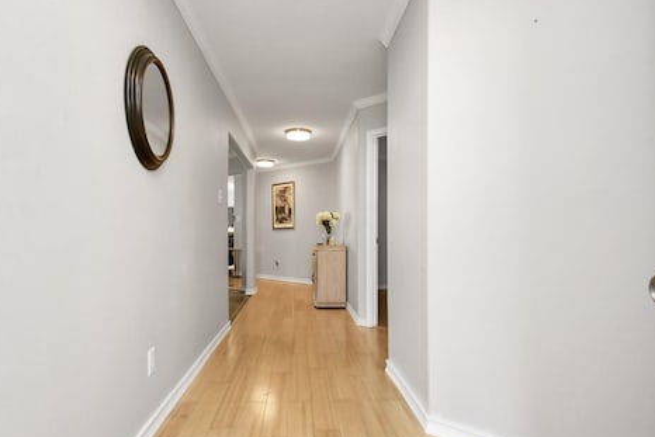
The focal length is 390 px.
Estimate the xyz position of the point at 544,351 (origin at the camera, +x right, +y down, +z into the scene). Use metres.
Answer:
(0.86, 0.54, 1.60)

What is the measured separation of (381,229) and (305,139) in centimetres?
232

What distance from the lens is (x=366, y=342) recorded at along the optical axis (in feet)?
11.3

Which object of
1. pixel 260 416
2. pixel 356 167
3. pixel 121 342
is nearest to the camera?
pixel 121 342

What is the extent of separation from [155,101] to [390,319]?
2023 mm

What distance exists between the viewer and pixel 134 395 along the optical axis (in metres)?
1.57

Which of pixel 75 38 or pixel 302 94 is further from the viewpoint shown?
pixel 302 94

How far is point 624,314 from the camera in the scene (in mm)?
1450

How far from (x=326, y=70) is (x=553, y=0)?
2.03 meters

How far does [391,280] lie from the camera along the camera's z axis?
272cm

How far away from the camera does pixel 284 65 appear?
3.28m

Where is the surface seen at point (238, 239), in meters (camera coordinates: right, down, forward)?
(-1.70, 0.41, 7.30)

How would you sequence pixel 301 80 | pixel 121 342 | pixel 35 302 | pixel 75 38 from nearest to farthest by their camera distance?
pixel 35 302
pixel 75 38
pixel 121 342
pixel 301 80

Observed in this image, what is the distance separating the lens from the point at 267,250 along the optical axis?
7.86 metres

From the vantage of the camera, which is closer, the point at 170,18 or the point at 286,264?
the point at 170,18

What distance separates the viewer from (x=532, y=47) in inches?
65.8

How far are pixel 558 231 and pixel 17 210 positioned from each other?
5.89 feet

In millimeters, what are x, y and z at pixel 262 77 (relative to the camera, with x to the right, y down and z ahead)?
(-589, -1234, 3508)

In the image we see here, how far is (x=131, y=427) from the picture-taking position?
5.06 feet

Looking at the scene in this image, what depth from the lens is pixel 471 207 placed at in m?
1.80

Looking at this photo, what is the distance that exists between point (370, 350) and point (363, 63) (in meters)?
2.34

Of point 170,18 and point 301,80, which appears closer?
point 170,18

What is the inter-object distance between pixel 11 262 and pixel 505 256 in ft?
5.63
